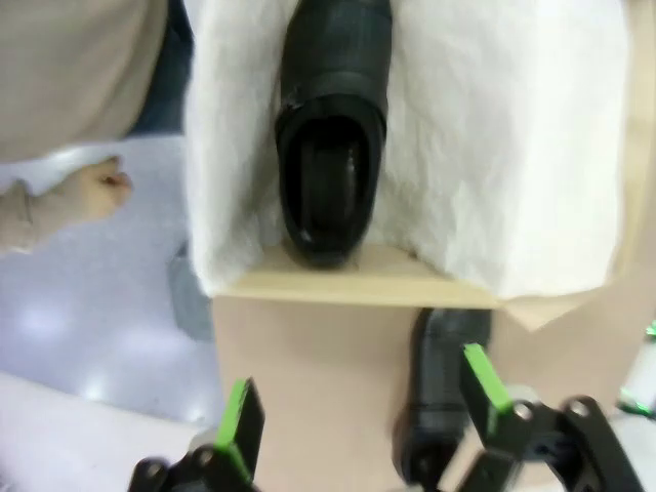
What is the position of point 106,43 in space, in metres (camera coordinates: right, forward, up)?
(-0.236, 0.280, 0.230)

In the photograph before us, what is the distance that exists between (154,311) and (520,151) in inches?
57.56

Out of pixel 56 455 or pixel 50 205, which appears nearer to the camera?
pixel 50 205

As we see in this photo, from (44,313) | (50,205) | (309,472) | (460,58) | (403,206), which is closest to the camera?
(460,58)

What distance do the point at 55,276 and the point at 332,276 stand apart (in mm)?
1653

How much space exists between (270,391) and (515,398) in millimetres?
376

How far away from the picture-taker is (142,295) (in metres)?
1.350

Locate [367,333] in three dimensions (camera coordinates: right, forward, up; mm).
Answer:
(34, 395, -72)

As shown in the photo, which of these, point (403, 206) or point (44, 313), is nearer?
point (403, 206)

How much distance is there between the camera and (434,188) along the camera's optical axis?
0.252m

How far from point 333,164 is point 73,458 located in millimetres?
2290

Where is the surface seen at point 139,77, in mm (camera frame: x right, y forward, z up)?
(-253, 390, 245)

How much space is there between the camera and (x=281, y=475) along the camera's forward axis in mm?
500

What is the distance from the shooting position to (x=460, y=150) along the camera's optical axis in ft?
0.785

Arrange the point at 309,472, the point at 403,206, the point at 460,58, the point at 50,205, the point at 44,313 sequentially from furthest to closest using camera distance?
1. the point at 44,313
2. the point at 309,472
3. the point at 50,205
4. the point at 403,206
5. the point at 460,58

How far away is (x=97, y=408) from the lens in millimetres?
1620

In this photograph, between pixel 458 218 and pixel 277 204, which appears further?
pixel 277 204

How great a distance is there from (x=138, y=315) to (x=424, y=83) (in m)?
1.487

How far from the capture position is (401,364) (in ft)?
1.344

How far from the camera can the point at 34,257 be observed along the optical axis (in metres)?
1.303

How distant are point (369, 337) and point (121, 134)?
45.7 cm

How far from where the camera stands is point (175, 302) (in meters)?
0.926

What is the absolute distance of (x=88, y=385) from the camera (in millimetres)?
1583
